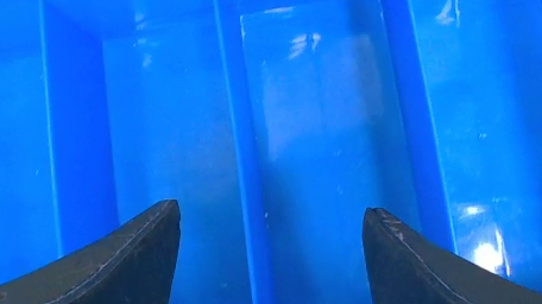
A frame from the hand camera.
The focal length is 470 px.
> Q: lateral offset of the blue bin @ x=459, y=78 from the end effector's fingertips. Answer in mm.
Right by 98 millimetres.
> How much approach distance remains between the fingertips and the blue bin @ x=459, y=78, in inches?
4.3 inches.
